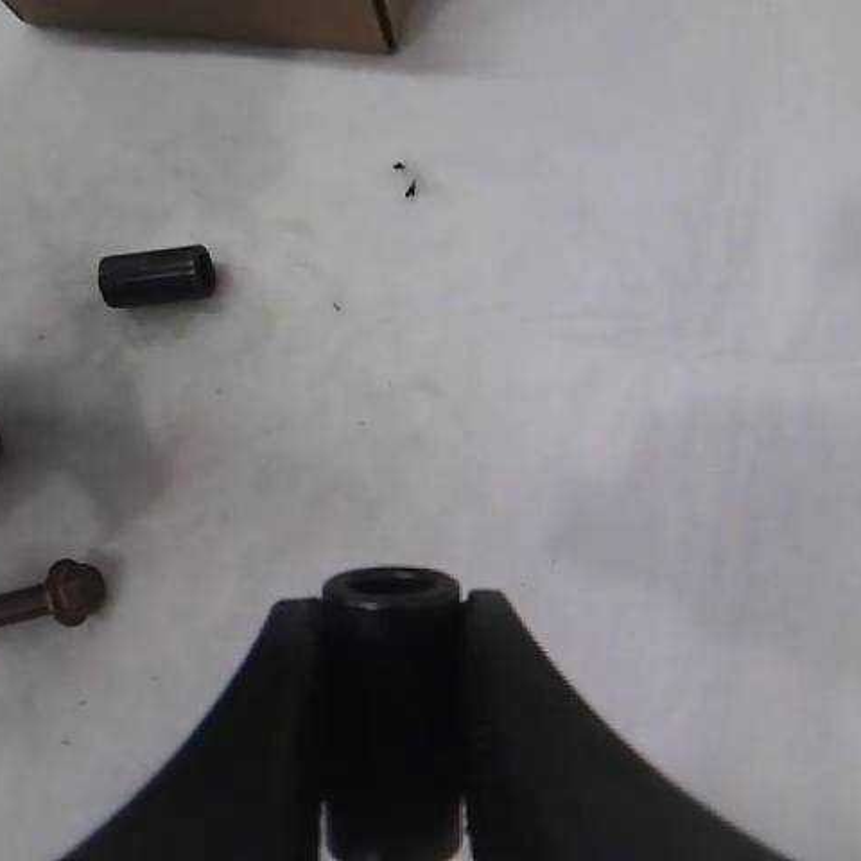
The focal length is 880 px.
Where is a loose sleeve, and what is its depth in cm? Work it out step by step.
Pixel: (156, 278)
Opposite edges: (99, 284), (213, 270)
Apparent span = √((213 − 99)² + (284 − 270)²) = 115 px
Real span ≈ 3.5 cm
Depth = focal length × real span ÷ apparent span = 880 × 3.5 ÷ 115 = 26.8 cm
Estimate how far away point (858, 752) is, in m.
0.217
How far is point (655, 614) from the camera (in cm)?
23.3
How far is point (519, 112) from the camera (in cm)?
26.8
